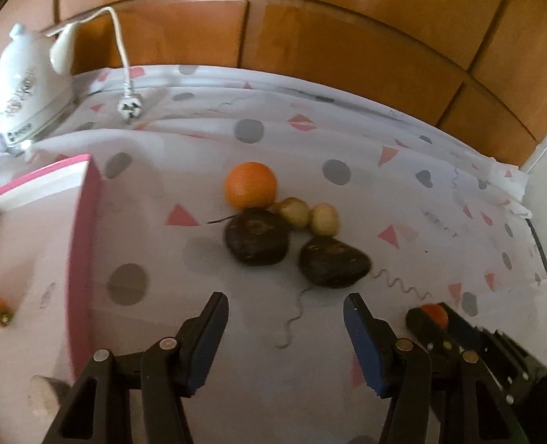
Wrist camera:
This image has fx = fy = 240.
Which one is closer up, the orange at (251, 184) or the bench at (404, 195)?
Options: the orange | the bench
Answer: the orange
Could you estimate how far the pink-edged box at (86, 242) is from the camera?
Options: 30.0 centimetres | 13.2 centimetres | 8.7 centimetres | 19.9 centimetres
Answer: 13.2 centimetres
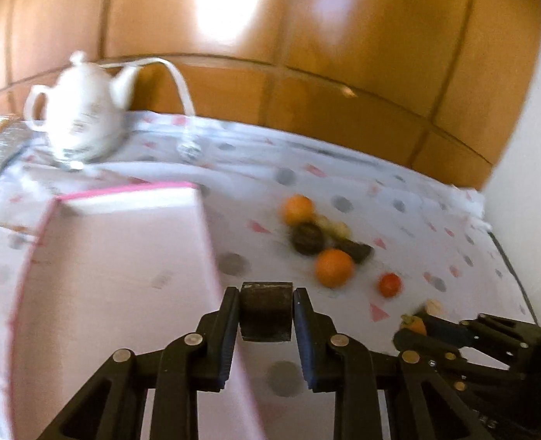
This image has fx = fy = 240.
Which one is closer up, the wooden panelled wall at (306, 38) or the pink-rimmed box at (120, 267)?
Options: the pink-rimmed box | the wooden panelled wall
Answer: the pink-rimmed box
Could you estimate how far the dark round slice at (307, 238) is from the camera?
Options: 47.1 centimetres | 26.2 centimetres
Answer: 26.2 centimetres
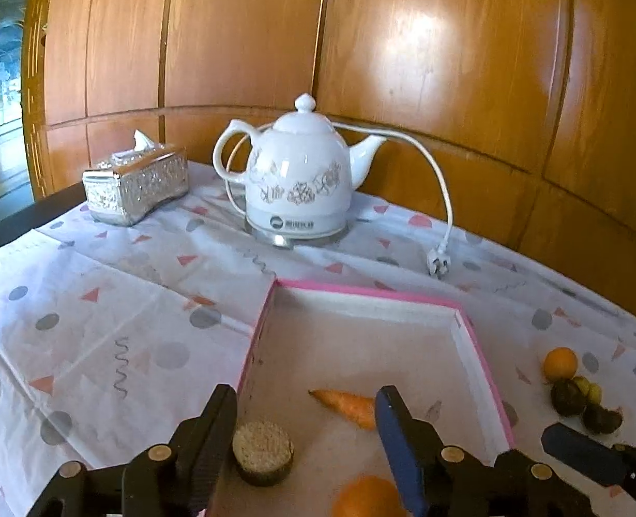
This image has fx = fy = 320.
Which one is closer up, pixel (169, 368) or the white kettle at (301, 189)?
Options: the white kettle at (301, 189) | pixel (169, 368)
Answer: pixel (169, 368)
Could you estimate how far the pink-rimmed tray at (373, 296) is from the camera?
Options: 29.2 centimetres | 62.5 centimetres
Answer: 29.2 centimetres
